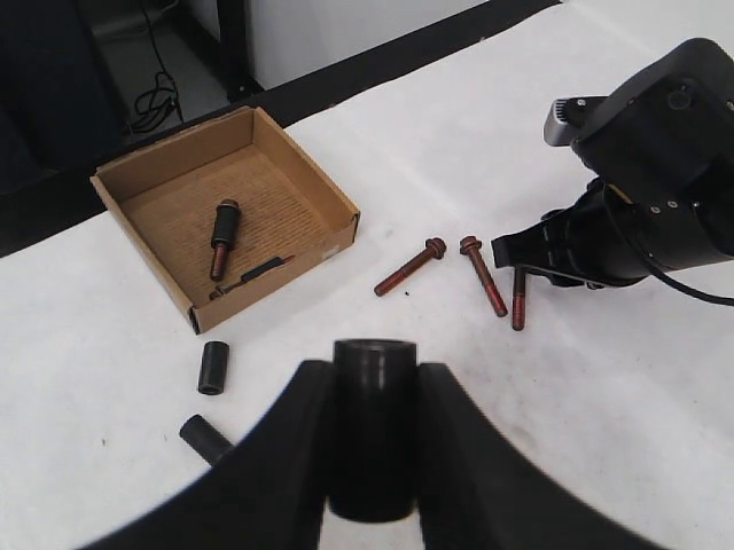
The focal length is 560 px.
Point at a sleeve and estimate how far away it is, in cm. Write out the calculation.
Pixel: (371, 441)
Edge pixels: (371, 523), (376, 340)
Apparent span = √((376 - 371)² + (523 - 340)²) = 183 px
Physical span ≈ 3.3 cm
Distance = focal length × physical span / apparent span = 560 × 3.3 / 183 = 10.1 cm
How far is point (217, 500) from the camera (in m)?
0.067
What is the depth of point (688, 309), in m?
0.476
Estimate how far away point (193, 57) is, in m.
1.713
